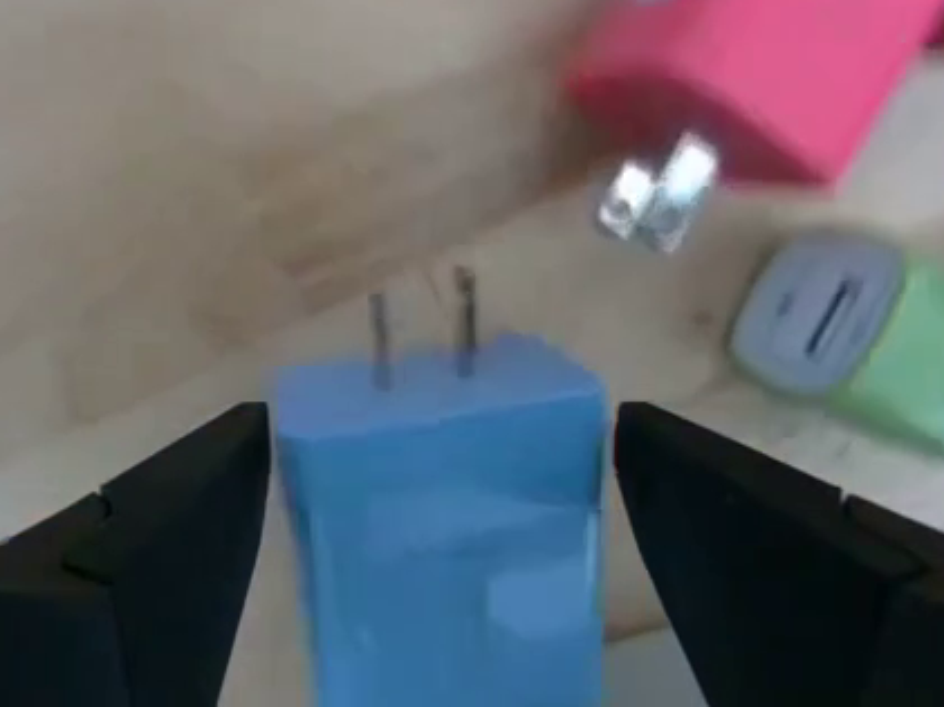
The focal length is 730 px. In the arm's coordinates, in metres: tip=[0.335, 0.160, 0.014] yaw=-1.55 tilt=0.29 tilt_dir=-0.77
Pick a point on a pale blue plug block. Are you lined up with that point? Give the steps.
Pale blue plug block: pixel (440, 488)
Going straight down, the gripper lands at: (441, 430)
Offset right in the image ≈ -0.006 m
Offset up in the image ≈ -0.001 m
Image right, in the arm's axes = (cos(yaw), sin(yaw)) = (cos(-1.55), sin(-1.55)) = (0.021, -1.000)
Image up, in the arm's axes = (-sin(yaw), cos(yaw)) = (1.000, 0.021)
Move = offset right × image right + offset up × image up = -0.006 × (0.021, -1.000) + (-0.001) × (1.000, 0.021) = (-0.001, 0.006) m
Goal = tip + move = (0.335, 0.160) + (-0.001, 0.006) = (0.334, 0.166) m
Distance to move = √((-0.001)² + 0.006²) = 0.006 m
Lined up (within 0.02 m)? 0.006 < 0.02, so yes
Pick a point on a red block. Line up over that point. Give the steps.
Red block: pixel (794, 23)
Going straight down, the gripper lands at: (441, 430)
Offset right in the image ≈ 0.032 m
Offset up in the image ≈ 0.054 m
Image right, in the arm's axes = (cos(yaw), sin(yaw)) = (cos(-1.55), sin(-1.55)) = (0.021, -1.000)
Image up, in the arm's axes = (-sin(yaw), cos(yaw)) = (1.000, 0.021)
Move = offset right × image right + offset up × image up = 0.032 × (0.021, -1.000) + 0.054 × (1.000, 0.021) = (0.055, -0.031) m
Goal = tip + move = (0.335, 0.160) + (0.055, -0.031) = (0.390, 0.129) m
Distance to move = √(0.055² + (-0.031)²) = 0.063 m
Lined up before the move (within 0.02 m)? 0.063 ≥ 0.02, so no
